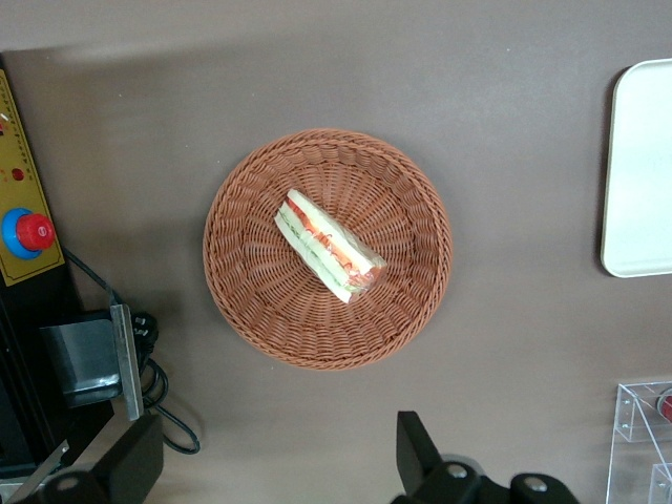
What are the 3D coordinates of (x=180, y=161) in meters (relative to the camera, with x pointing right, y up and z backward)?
(-0.197, 0.119, -0.502)

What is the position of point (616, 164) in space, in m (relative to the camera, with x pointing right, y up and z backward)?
(0.348, 0.116, -0.506)

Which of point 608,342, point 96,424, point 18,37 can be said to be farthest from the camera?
point 608,342

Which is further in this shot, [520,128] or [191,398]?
[191,398]

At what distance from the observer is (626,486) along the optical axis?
63.5 cm

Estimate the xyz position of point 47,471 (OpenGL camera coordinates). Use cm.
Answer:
(-31.2, -23.0, -43.5)

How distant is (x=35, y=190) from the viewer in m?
0.484

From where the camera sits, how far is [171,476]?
624 mm

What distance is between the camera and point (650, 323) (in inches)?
22.26

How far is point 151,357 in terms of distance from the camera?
1.872ft

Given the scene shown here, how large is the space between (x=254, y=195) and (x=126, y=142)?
0.172 m

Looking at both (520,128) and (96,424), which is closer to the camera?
(520,128)

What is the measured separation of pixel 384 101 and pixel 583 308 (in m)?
0.389

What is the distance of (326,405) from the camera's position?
0.594m

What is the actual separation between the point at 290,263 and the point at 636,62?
478 mm

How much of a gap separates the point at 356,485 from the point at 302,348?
27.1cm

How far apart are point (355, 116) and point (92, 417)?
51.6 cm

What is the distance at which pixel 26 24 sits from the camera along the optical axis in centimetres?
46.3

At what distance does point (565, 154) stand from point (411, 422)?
486 millimetres

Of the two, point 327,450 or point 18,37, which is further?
point 327,450

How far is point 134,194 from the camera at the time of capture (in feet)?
1.681

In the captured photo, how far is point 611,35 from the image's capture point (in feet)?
1.545

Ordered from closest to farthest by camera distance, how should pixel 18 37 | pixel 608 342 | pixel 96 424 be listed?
pixel 18 37, pixel 96 424, pixel 608 342
